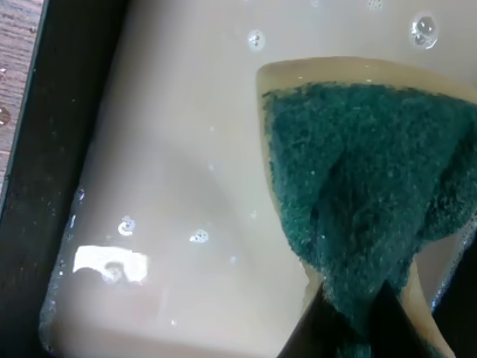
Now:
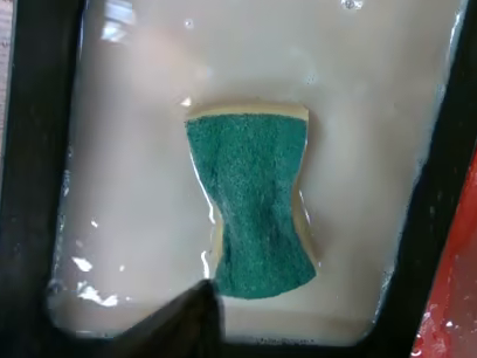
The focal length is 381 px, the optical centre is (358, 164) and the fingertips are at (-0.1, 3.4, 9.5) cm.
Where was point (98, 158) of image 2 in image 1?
[120, 167]
